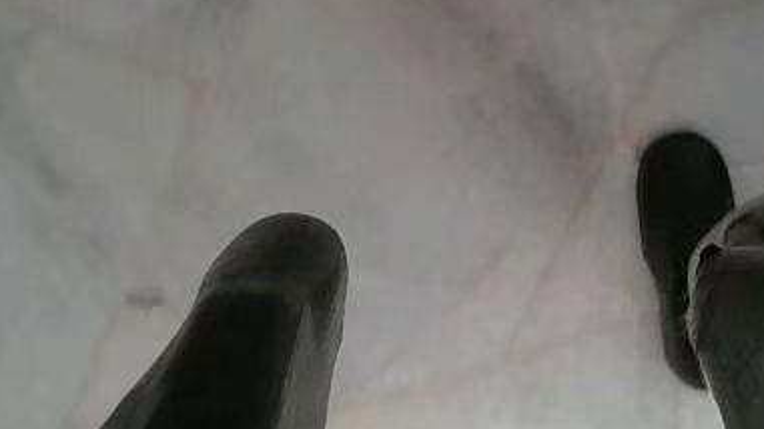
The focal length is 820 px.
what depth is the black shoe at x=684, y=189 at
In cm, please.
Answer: 61.1 cm.
